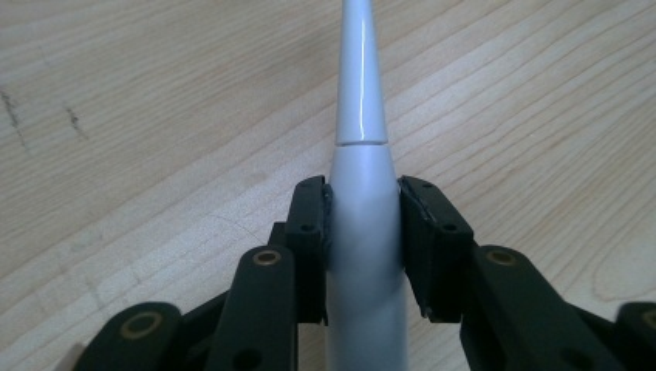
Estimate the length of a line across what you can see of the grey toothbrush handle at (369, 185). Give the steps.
Physical size ~ 1.9 cm
Opposite edges: (331, 185), (396, 185)
Apparent size = 396 - 331 = 65 px
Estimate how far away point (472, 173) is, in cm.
13.9
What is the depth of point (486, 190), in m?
0.138
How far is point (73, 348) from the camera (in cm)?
11.9
